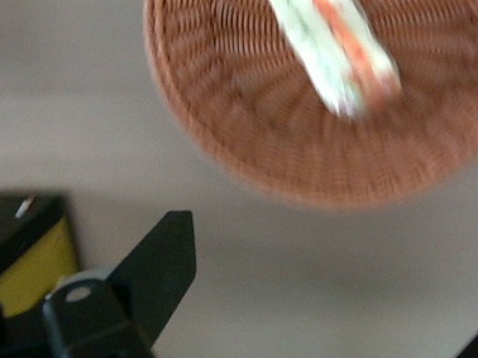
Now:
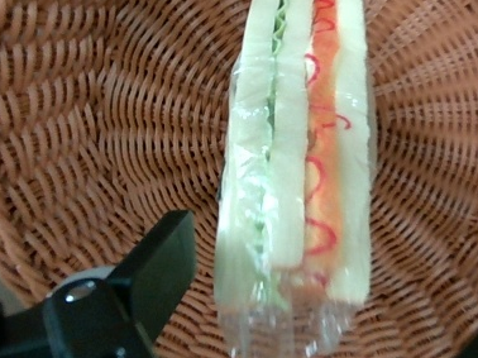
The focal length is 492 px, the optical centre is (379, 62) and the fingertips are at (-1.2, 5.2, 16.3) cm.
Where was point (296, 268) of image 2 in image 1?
[352, 69]
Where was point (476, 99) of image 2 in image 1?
out of view
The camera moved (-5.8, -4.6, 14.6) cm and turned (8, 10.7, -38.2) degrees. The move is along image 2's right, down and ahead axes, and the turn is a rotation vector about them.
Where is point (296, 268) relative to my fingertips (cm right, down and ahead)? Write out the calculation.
Same point in image 1: (352, 69)
Lens distortion: small
With the camera's turn undone = (352, 69) rotated by (-8, -10.7, 38.2) degrees = (243, 85)
Disparity in y = 85 − 268 = -183 px
Pixels from centre = 85 − 62 = 23 px
Depth = (focal length × move down − pixels from centre × move ahead) / disparity = (492 × (-4.6) − 23 × 14.6) / (-183) = (-2263.2 − 335.8) / (-183) = -2599 / (-183) = 14.2 cm
Right of the camera = (x − centre x) × depth / focal length = (296 − 379) × 14.2 / 492 = -2.4 cm
Down from the camera = (y − centre y) × depth / focal length = (268 − 62) × 14.2 / 492 = 5.9 cm
From the fingertips = (right, down, depth) − fingertips = (-2.4, 5.9, 14.2) − (-1.2, 5.2, 16.3) = (-1.2, 0.7, -2.1) cm
If I closed now, would that point be between the fingertips? yes
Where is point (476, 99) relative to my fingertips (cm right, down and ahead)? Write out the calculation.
Same point in image 1: out of view, so can't triangulate
Estimated depth ≈ 25.8 cm
Right of the camera = (x − centre x) × depth / focal length = (476 − 379) × 25.8 / 492 = 5.1 cm
Down from the camera = (y − centre y) × depth / focal length = (99 − 62) × 25.8 / 492 = 1.9 cm
From the fingertips = (right, down, depth) − fingertips = (5.1, 1.9, 25.8) − (-1.2, 5.2, 16.3) = (6.3, -3.3, 9.5) cm
If I closed now, would that point be between the fingertips? no
